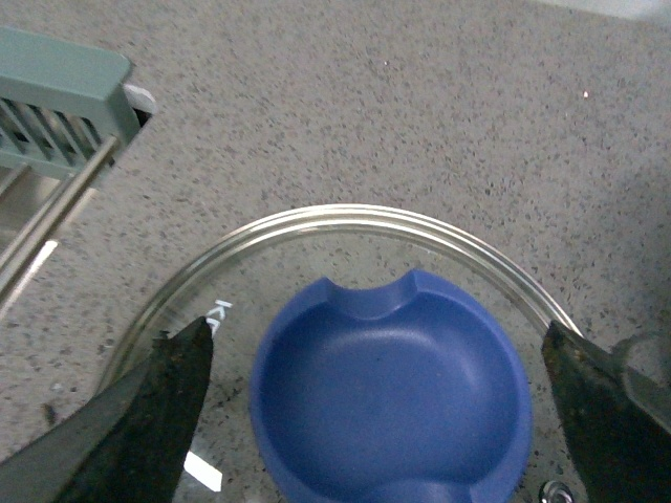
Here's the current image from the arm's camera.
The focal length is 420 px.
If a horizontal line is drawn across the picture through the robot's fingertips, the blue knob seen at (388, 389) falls below it.
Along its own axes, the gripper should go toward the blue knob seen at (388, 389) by 2 millimeters to the right and 8 millimeters down.
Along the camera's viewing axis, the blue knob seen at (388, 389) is 98 millimeters out.
